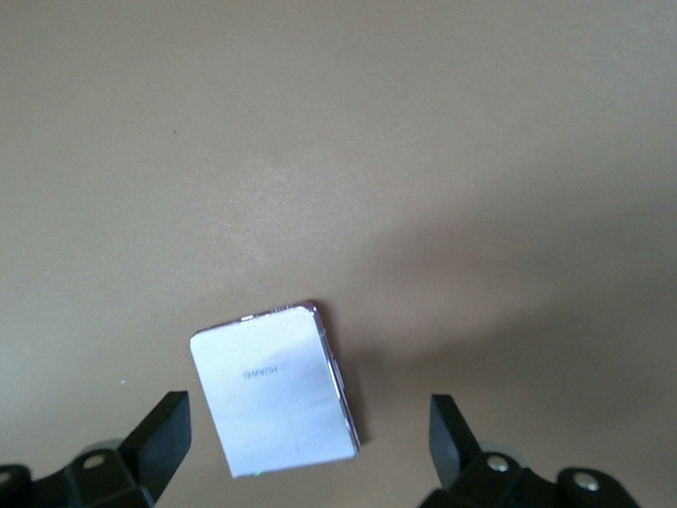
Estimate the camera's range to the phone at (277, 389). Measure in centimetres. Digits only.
21.7
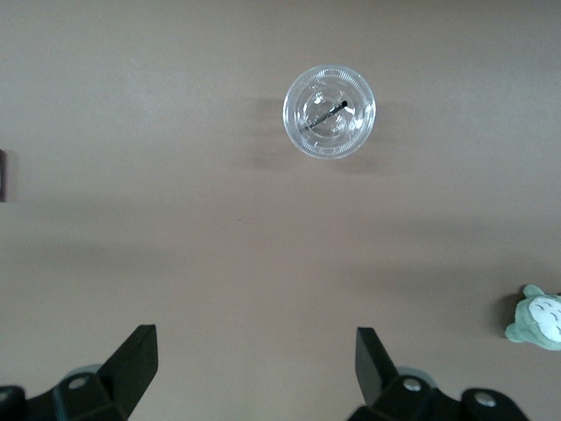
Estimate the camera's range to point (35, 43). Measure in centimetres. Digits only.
50.6
